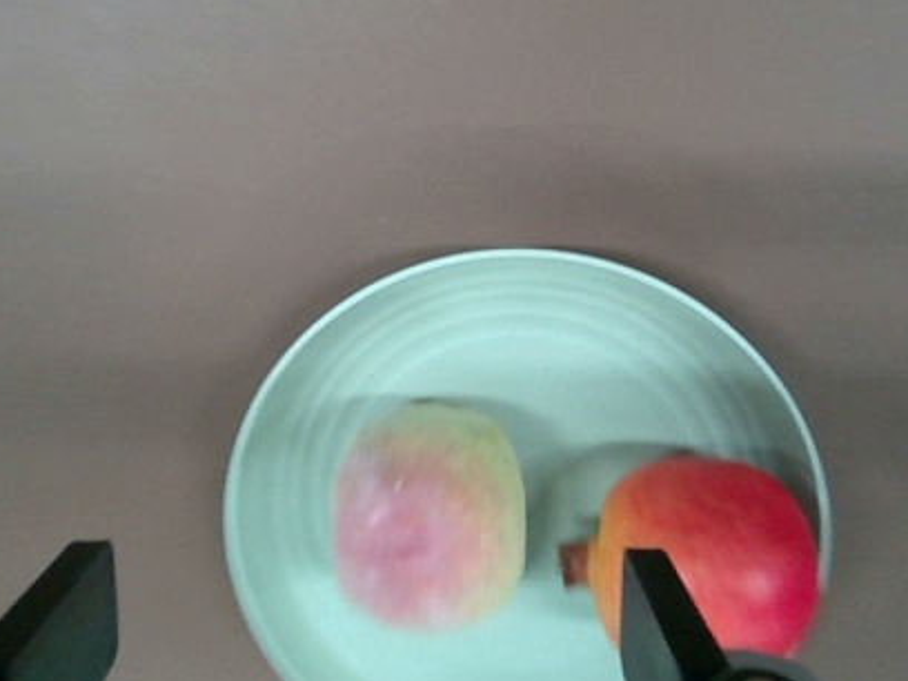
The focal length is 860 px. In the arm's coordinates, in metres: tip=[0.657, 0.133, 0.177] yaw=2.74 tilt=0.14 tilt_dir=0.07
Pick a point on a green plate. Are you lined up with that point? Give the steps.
Green plate: pixel (383, 383)
Spot straight below the gripper: (453, 333)
Offset right in the image ≈ -0.027 m
Offset up in the image ≈ -0.021 m
Image right, in the arm's axes = (cos(yaw), sin(yaw)) = (cos(2.74), sin(2.74)) = (-0.920, 0.391)
Image up, in the arm's axes = (-sin(yaw), cos(yaw)) = (-0.391, -0.920)
Move = offset right · image right + offset up · image up = -0.027 · (-0.920, 0.391) + (-0.021) · (-0.391, -0.920) = (0.033, 0.009) m
Target = tip + move = (0.657, 0.133) + (0.033, 0.009) = (0.690, 0.142) m
Distance to move = √(0.033² + 0.009²) = 0.034 m
Lined up (within 0.02 m)? 0.034 ≥ 0.02, so no
